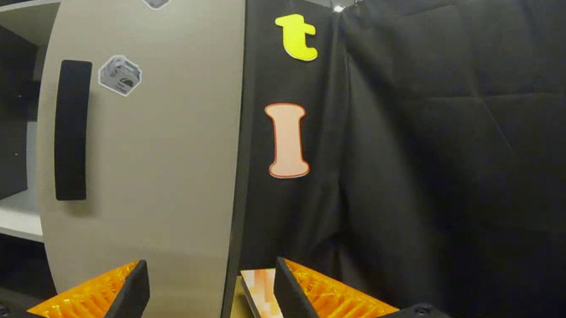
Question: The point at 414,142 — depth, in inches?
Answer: 32.4 in

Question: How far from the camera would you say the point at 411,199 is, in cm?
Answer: 81.8 cm

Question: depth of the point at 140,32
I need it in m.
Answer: 0.255 m

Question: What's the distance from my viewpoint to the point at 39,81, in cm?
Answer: 43.3 cm

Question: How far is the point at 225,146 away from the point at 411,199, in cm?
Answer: 72.7 cm

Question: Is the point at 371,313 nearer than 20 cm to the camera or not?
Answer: Yes

